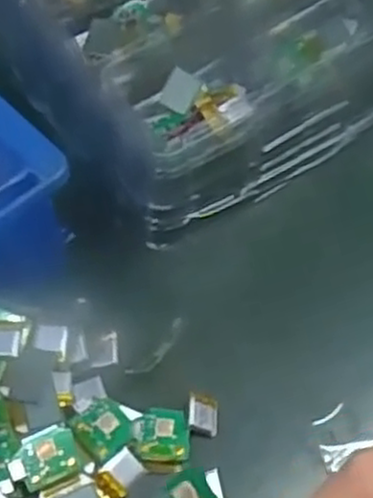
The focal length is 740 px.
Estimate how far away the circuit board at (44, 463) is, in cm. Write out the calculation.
Opposite edges: (9, 475), (77, 443)
Real span ≈ 2.9 cm
Span in pixels = √((77 - 9)² + (475 - 443)²) = 75 px
Depth = focal length × real span / span in pixels = 740 × 2.9 / 75 = 28.6 cm
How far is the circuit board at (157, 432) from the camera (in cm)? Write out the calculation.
Opposite edges: (132, 434), (189, 434)
Real span ≈ 2.4 cm
Span in pixels = 189 - 132 = 57 px
Depth = focal length × real span / span in pixels = 740 × 2.4 / 57 = 31.2 cm
